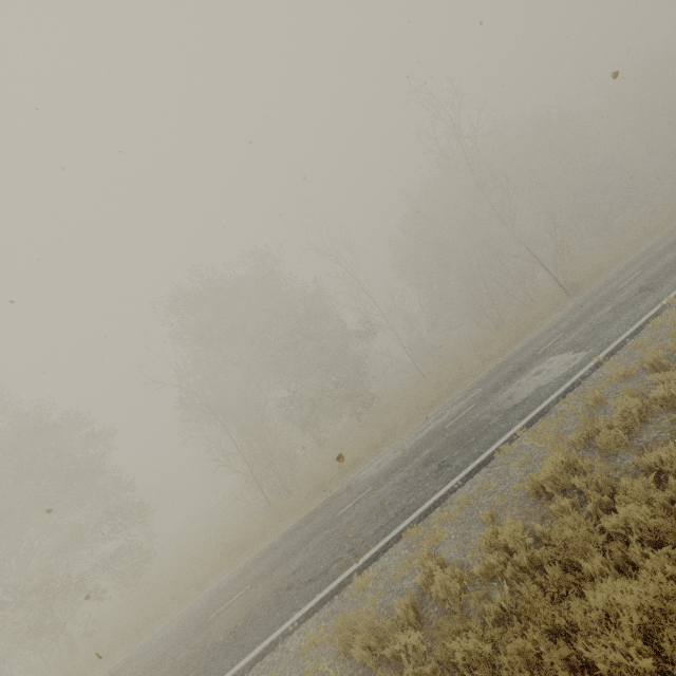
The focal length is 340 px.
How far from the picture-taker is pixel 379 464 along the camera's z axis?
46.1ft

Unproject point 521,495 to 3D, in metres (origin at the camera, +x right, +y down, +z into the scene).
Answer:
(3.66, 3.15, 6.75)

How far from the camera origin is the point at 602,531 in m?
5.02

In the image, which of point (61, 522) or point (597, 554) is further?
point (61, 522)

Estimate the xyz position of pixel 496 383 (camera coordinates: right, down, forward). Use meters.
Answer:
(6.35, 1.83, 13.49)

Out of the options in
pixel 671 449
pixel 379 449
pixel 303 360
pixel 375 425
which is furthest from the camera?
pixel 303 360

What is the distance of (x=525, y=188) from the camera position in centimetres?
3359

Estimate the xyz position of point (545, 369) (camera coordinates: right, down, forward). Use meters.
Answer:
(7.10, 1.07, 11.56)

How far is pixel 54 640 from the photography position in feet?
53.4

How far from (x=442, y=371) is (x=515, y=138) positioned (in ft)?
93.1

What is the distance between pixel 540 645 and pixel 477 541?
8.14ft

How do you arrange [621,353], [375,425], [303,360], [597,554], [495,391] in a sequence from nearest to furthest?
[597,554] → [621,353] → [495,391] → [375,425] → [303,360]

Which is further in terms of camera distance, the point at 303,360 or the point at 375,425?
the point at 303,360

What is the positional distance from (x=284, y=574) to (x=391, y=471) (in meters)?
4.63

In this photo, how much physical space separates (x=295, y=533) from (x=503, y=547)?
30.6ft

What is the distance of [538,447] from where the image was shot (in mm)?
7863

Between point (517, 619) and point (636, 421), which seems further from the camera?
point (636, 421)

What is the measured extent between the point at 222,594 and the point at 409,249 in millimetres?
34601

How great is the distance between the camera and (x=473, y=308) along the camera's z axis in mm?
25891

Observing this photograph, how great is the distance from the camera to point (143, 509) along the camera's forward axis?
19.7 metres

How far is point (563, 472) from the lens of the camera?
606 cm
